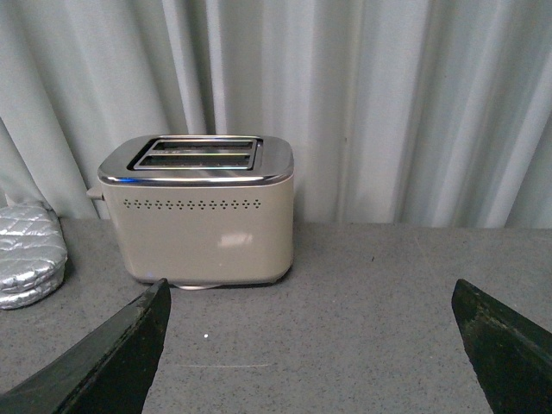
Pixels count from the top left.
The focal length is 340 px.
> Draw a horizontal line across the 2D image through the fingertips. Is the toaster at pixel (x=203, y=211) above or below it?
Above
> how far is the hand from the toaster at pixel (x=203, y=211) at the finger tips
About 33.6 cm
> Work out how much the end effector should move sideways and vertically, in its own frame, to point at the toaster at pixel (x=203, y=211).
9.9 cm left / 14.2 cm down
